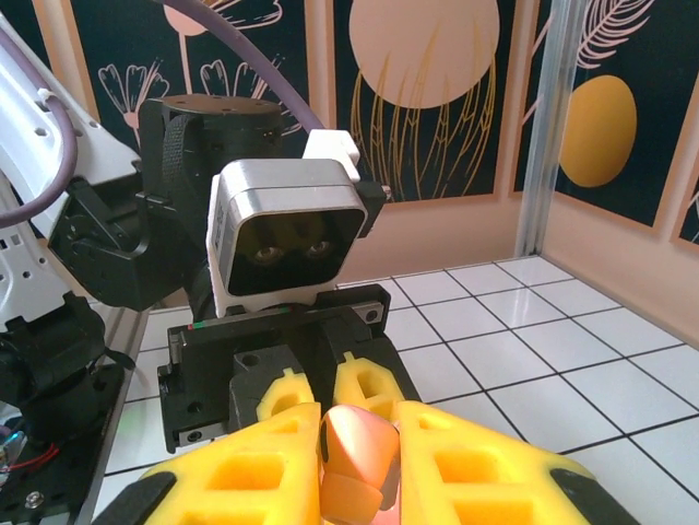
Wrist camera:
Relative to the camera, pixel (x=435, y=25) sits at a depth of 27.0 inches.
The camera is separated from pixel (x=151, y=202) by 8.7 inches.
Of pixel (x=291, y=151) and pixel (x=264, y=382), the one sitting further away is pixel (x=291, y=151).
